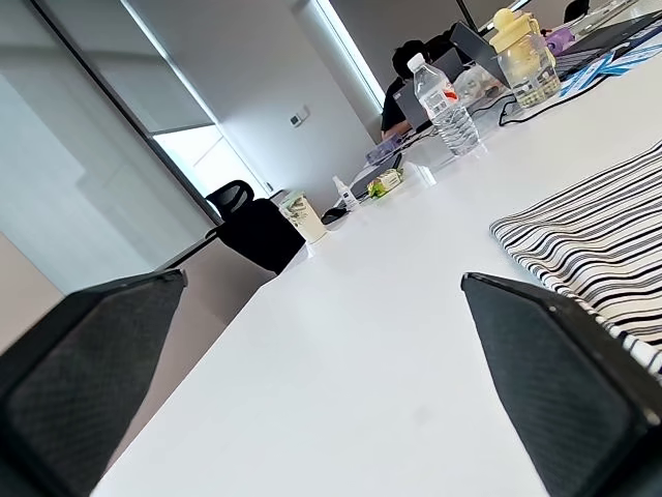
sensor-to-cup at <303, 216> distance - 928 mm
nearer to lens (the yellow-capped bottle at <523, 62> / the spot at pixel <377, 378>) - The spot at pixel <377, 378>
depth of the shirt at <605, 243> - 237 mm
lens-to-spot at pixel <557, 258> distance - 249 mm
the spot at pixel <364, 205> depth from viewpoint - 977 mm
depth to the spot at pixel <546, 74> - 643 mm
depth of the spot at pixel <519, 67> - 655 mm
